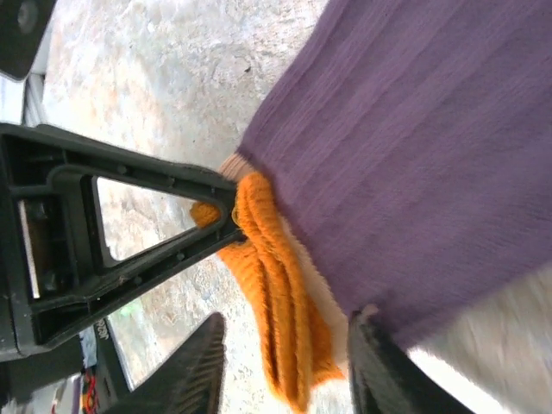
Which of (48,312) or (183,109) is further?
(183,109)

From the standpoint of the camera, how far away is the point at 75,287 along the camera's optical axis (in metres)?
0.102

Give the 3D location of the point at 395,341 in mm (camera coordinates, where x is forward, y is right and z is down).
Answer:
(100, 35, 40)

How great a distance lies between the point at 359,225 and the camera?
10.4 cm

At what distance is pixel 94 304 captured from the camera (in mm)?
102

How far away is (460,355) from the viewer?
0.088 meters

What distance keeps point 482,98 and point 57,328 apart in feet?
0.430

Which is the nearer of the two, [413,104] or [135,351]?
[413,104]

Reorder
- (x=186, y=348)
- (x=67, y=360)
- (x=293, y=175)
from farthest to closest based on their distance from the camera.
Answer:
1. (x=67, y=360)
2. (x=293, y=175)
3. (x=186, y=348)

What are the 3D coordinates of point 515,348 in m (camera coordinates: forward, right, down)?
(0.079, 0.056, 0.033)

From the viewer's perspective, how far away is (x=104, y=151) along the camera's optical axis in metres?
0.098

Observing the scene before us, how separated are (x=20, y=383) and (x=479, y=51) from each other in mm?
339

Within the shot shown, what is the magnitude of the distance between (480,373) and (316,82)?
97 millimetres

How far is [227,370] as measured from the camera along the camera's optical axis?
0.542ft

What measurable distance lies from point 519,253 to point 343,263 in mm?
47

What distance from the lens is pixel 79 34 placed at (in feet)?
0.903

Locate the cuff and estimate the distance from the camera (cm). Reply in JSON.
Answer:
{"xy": [274, 293], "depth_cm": 11.0}

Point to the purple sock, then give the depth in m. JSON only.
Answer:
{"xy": [415, 147], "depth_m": 0.092}

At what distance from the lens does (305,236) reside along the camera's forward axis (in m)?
0.114
